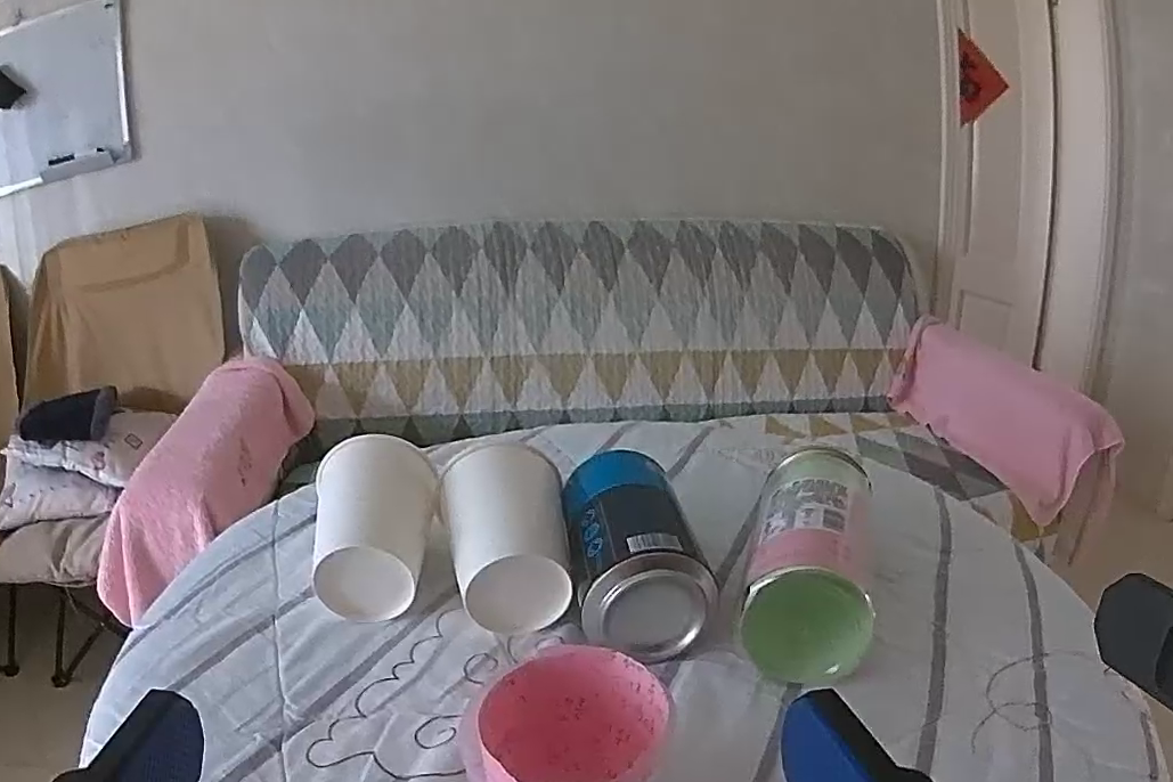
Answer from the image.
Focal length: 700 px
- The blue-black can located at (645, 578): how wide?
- 5.6 cm
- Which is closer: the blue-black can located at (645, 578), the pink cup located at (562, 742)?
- The pink cup
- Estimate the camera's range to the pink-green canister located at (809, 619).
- 27.5 cm
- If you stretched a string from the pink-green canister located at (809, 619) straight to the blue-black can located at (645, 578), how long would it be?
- 7.5 cm
